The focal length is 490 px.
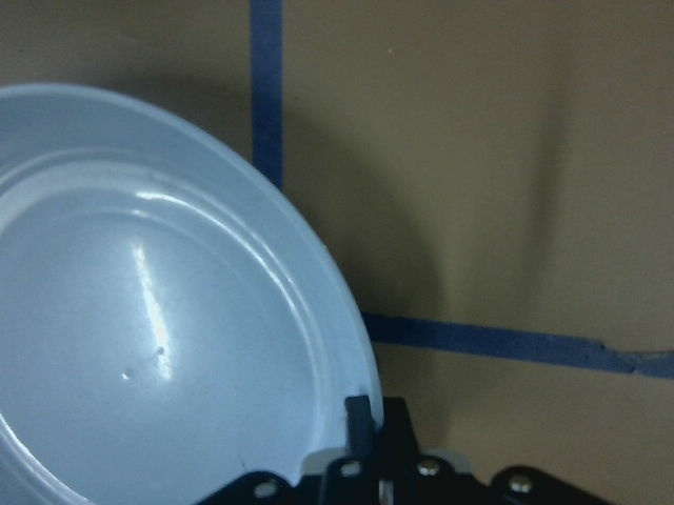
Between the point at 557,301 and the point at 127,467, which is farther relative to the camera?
the point at 127,467

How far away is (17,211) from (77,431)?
0.289ft

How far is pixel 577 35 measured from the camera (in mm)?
127

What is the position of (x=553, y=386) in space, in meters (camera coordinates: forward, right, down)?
(0.152, 0.066, 0.042)

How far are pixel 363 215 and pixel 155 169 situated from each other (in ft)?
0.229

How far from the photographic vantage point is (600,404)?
0.150 metres

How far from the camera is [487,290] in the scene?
14.8 centimetres

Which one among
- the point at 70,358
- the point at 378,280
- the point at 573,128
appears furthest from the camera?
the point at 70,358

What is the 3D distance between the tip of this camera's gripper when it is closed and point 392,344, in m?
0.028

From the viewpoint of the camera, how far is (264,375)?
17.3 cm

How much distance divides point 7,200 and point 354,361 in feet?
0.432

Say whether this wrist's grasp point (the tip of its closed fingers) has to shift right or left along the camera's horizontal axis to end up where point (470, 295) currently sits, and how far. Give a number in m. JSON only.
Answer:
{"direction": "right", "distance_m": 0.028}

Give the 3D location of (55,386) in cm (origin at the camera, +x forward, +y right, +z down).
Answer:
(18.9, -11.0, 5.2)

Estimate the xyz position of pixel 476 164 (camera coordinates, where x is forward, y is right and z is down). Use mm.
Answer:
(140, 39, -25)

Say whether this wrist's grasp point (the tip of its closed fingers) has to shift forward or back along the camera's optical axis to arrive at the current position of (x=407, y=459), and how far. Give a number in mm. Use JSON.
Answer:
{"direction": "back", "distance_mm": 41}

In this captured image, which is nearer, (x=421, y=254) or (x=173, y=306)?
(x=421, y=254)

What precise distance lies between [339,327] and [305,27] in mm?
91

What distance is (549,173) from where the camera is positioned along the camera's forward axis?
13.7 cm

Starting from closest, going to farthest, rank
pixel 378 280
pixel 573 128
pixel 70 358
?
pixel 573 128
pixel 378 280
pixel 70 358

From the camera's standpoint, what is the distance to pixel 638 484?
15.3cm

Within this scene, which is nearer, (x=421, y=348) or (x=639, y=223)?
(x=639, y=223)

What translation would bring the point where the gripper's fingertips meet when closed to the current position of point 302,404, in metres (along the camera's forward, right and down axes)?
(0.011, -0.025, -0.004)

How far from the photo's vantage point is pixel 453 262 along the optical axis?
0.148 metres

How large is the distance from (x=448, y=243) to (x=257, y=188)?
2.39 inches

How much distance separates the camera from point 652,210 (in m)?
0.133

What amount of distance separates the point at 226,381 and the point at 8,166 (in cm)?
10.4

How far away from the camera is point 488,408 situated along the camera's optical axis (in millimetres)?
157
